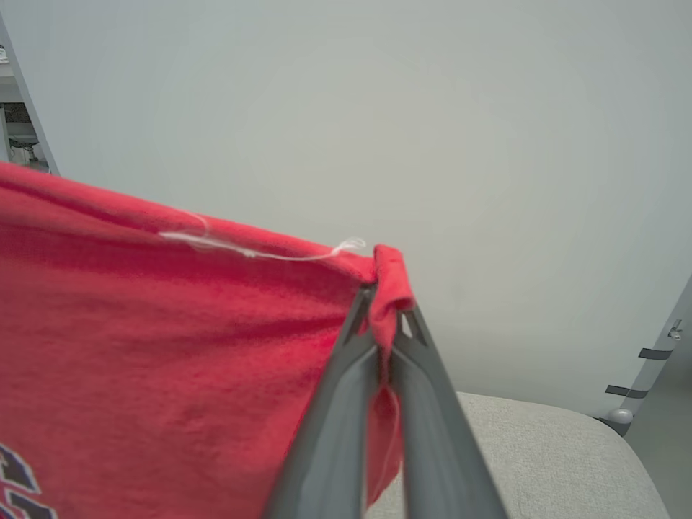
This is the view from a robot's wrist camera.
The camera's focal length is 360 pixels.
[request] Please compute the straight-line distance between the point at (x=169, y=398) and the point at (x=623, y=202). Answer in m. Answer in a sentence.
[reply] In the real scene, the point at (x=169, y=398) and the point at (x=623, y=202) are separated by 0.546 m, point to point.
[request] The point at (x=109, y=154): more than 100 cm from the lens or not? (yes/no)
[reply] no
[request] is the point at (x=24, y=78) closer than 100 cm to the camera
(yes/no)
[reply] yes
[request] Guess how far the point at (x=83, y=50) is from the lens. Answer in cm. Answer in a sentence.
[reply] From the lens, the point at (x=83, y=50) is about 61.0 cm away.
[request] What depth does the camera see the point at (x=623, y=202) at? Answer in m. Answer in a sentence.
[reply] The point at (x=623, y=202) appears at a camera distance of 0.439 m.
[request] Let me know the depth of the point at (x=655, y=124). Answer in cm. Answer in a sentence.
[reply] The distance between the lens and the point at (x=655, y=124) is 38.6 cm.
